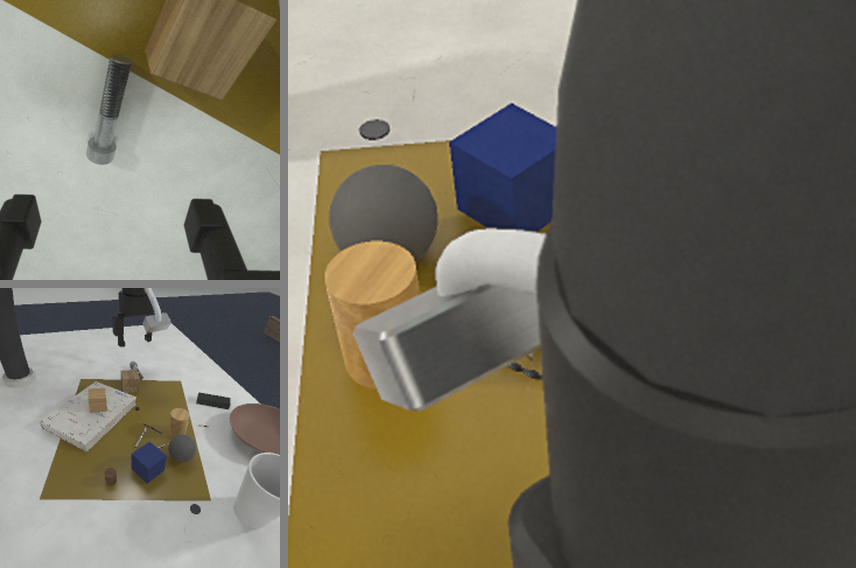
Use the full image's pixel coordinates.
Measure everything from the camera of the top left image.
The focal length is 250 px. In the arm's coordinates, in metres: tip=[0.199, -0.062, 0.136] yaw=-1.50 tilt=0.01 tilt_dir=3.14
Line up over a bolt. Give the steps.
Bolt: pixel (109, 111)
Where the gripper would land: (115, 120)
Offset right in the picture ≈ -0.005 m
Offset up in the picture ≈ 0.009 m
Picture right, in the arm's axes = (cos(yaw), sin(yaw)) = (cos(-1.50), sin(-1.50)) = (0.071, -0.997)
Picture up, in the arm's axes = (-sin(yaw), cos(yaw)) = (0.997, 0.071)
Move = offset right · picture right + offset up · picture up = -0.005 · (0.071, -0.997) + 0.009 · (0.997, 0.071) = (0.009, 0.006) m
Goal = tip + move = (0.199, -0.062) + (0.009, 0.006) = (0.208, -0.056) m
Length of the move = √(0.009² + 0.006²) = 0.011 m
Lined up already (within 0.02 m)? 0.011 < 0.02, so yes
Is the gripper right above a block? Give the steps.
Block: pixel (205, 43)
Where the gripper would land: (115, 120)
Offset right in the picture ≈ 0.045 m
Offset up in the picture ≈ 0.067 m
Picture right, in the arm's axes = (cos(yaw), sin(yaw)) = (cos(-1.50), sin(-1.50)) = (0.071, -0.997)
Picture up, in the arm's axes = (-sin(yaw), cos(yaw)) = (0.997, 0.071)
Move = offset right · picture right + offset up · picture up = 0.045 · (0.071, -0.997) + 0.067 · (0.997, 0.071) = (0.070, -0.040) m
Goal = tip + move = (0.199, -0.062) + (0.070, -0.040) = (0.269, -0.102) m
Length of the move = √(0.070² + (-0.040)²) = 0.081 m
Lined up (within 0.02 m)? 0.081 ≥ 0.02, so no
